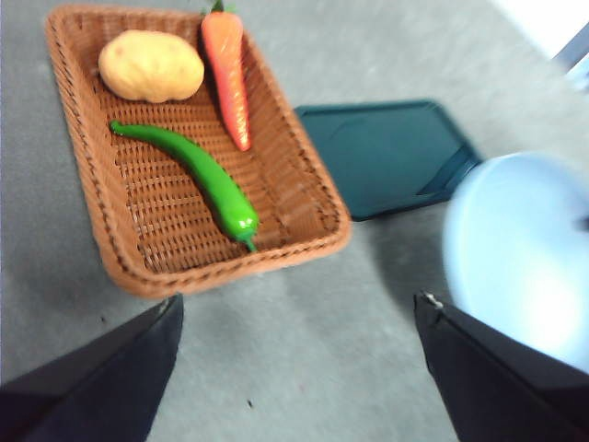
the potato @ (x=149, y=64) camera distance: 14.5 inches.
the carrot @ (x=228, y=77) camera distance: 16.1 inches.
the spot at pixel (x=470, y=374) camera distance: 4.0 inches.
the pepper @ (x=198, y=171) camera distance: 14.2 inches.
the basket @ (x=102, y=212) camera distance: 11.2 inches.
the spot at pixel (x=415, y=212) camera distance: 19.0 inches.
